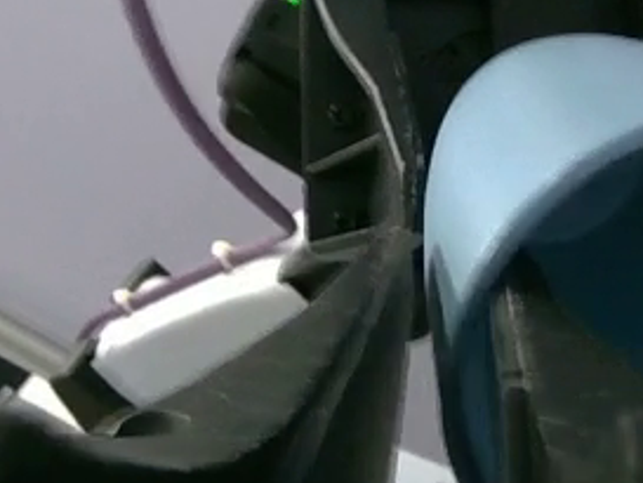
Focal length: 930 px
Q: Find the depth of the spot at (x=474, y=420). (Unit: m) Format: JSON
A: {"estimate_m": 0.129}
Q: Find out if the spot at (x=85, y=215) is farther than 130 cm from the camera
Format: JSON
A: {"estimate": false}
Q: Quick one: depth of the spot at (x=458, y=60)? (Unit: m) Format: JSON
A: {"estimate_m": 0.271}
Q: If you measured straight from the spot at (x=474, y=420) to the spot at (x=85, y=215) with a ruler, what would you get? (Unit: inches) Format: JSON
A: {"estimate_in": 31.0}
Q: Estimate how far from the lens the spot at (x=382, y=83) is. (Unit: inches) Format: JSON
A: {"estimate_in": 8.6}
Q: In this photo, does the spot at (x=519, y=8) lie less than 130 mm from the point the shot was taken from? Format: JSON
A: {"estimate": false}
